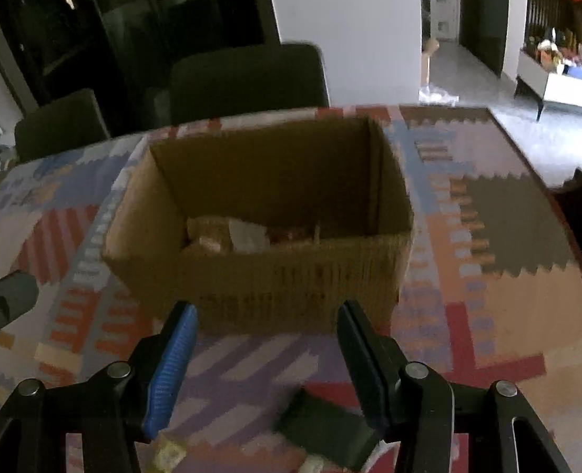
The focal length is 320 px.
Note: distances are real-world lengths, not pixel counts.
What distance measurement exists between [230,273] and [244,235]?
154 mm

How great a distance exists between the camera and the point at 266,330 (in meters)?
0.307

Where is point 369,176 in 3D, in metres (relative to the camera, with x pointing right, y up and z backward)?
(0.083, 0.062, -0.329)

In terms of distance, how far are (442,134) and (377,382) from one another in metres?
0.523

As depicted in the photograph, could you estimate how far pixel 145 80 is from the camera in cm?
138.4

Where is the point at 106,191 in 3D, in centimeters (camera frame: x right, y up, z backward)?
(-33.8, 8.2, -52.6)

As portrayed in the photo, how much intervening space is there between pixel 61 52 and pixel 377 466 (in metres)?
2.147

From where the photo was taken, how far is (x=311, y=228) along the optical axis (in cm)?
38.3

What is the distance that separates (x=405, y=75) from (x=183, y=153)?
49.90 inches

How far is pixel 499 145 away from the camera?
45.8 centimetres

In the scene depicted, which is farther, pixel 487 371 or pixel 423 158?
pixel 423 158

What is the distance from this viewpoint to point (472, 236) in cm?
35.7

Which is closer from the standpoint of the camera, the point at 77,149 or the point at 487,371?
the point at 487,371

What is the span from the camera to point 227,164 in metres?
0.322

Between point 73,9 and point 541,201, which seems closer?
point 541,201

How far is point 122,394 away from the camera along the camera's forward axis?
0.220 feet

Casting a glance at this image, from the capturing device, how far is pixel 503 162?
431 mm

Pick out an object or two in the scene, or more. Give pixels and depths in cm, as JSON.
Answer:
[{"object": "dark pack", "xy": [326, 429], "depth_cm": 24.1}]
